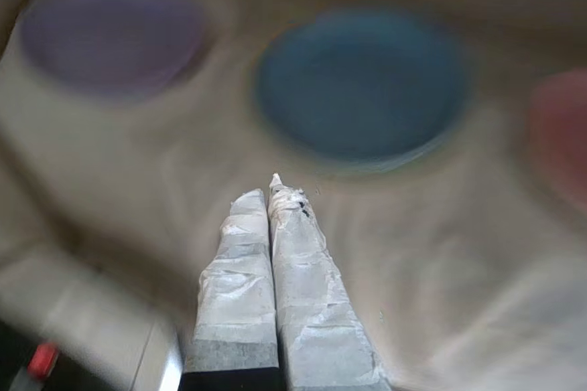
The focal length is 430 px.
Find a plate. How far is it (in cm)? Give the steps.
Pixel: (112, 38)
Endpoints: (19, 41), (208, 41)
Size in pixels = 208 − 19 = 189 px
Actual size ≈ 20.2 cm
Depth = focal length × actual size ÷ size in pixels = 430 × 20.2 ÷ 189 = 46.0 cm
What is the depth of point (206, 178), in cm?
40.4
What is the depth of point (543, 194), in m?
0.338
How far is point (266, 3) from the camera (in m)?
0.499
